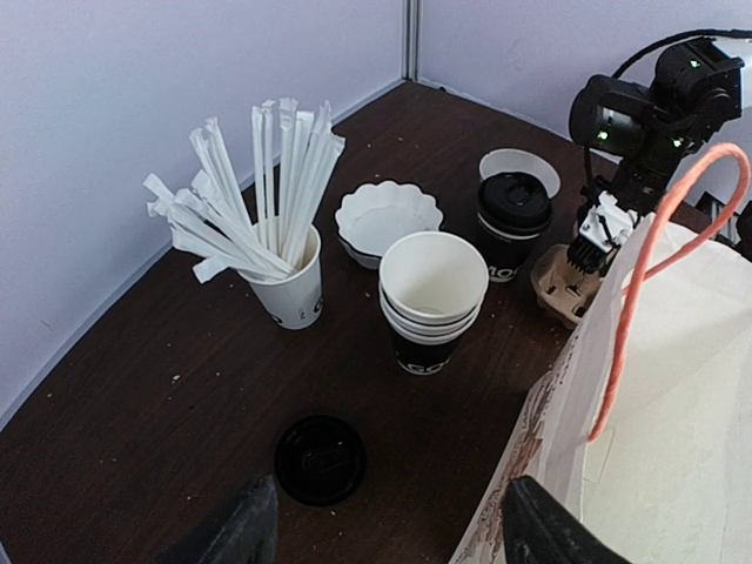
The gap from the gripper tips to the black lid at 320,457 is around 29.1 cm.
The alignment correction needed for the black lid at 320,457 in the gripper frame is 6.8 cm left and 20.4 cm down.
